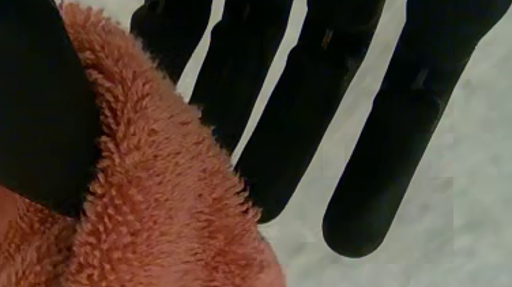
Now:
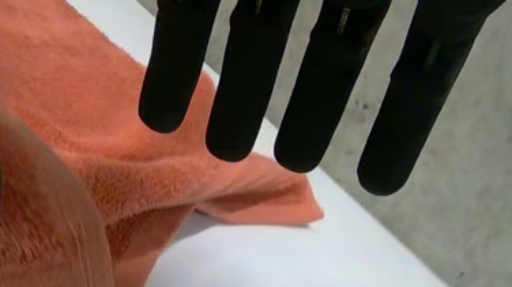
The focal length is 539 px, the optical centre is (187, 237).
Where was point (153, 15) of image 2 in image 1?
hidden
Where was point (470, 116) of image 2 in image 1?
out of view
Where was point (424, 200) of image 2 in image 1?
out of view
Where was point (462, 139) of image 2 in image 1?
out of view
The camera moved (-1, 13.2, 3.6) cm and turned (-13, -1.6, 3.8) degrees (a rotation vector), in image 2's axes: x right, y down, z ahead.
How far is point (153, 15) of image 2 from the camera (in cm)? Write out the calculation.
Same point in image 1: hidden, so can't triangulate
Depth by eye ≈ 63.5 cm
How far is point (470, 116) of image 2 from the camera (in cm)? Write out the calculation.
Same point in image 1: out of view, so can't triangulate
Depth by eye ≈ 50.2 cm
